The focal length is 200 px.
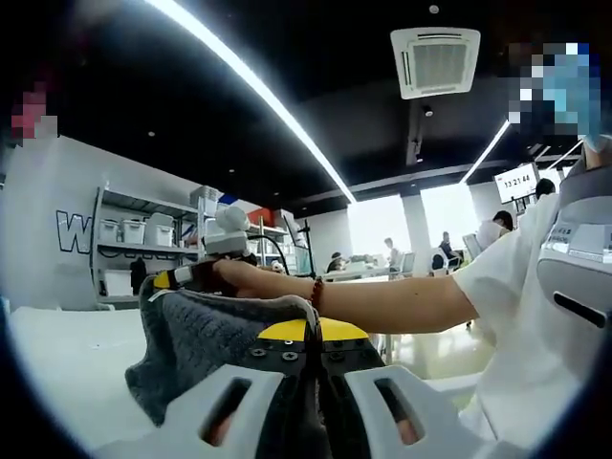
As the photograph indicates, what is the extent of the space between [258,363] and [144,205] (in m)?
2.788

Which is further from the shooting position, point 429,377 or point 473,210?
point 473,210

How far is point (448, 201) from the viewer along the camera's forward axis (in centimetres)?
505.6

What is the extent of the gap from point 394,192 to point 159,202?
5.833m

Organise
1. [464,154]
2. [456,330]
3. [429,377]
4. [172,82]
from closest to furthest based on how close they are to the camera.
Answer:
1. [429,377]
2. [172,82]
3. [456,330]
4. [464,154]

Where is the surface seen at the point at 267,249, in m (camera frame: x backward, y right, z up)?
(-4.068, -0.862, -0.406)

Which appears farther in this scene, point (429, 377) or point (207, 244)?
point (429, 377)

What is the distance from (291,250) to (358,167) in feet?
8.464

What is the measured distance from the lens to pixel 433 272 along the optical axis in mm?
4655

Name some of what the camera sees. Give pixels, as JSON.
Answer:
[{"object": "grey towel", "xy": [206, 339]}, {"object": "white table", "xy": [67, 354]}]

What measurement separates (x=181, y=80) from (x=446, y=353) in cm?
395.3

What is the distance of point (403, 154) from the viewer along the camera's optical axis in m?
3.829

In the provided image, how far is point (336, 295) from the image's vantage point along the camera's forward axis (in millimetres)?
233

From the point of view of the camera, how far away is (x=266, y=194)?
470.9cm

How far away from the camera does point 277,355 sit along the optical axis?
0.073 meters

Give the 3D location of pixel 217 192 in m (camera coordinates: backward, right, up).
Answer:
(-3.000, -1.488, 0.594)

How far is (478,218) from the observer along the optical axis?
4.566m

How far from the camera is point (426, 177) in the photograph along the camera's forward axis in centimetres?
486.7
